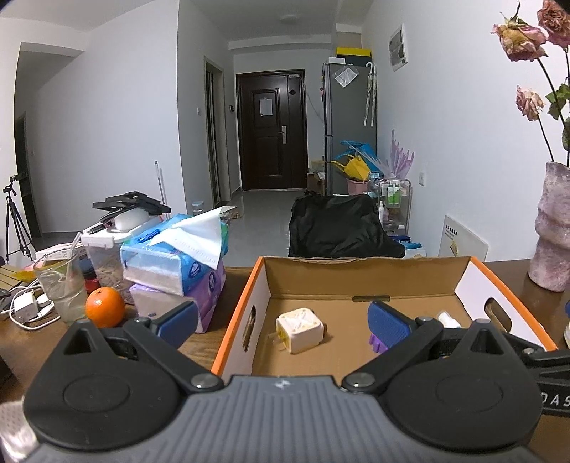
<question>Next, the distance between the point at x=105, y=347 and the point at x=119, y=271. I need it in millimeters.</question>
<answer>Roughly 348 mm.</answer>
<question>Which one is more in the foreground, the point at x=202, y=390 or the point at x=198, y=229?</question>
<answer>That's the point at x=202, y=390.</answer>
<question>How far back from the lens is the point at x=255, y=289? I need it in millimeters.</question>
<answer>The depth is 322 mm.</answer>
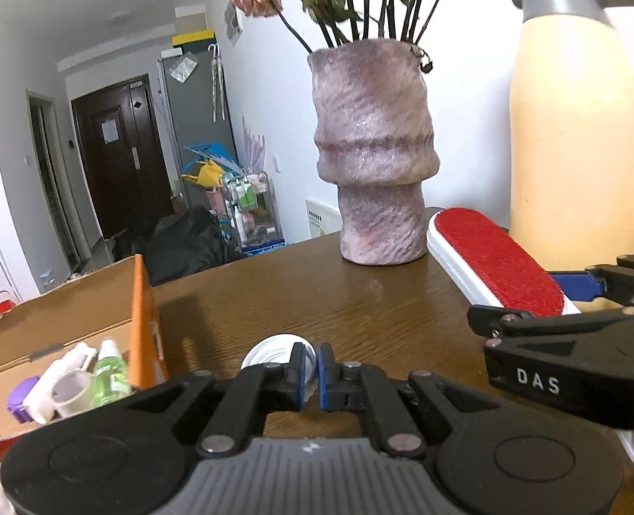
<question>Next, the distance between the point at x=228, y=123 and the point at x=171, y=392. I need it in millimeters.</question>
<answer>Roughly 2887 mm.</answer>
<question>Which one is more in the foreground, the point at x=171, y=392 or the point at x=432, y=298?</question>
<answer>That's the point at x=171, y=392.</answer>
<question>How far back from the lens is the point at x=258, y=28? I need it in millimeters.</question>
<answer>The depth is 1298 mm.</answer>
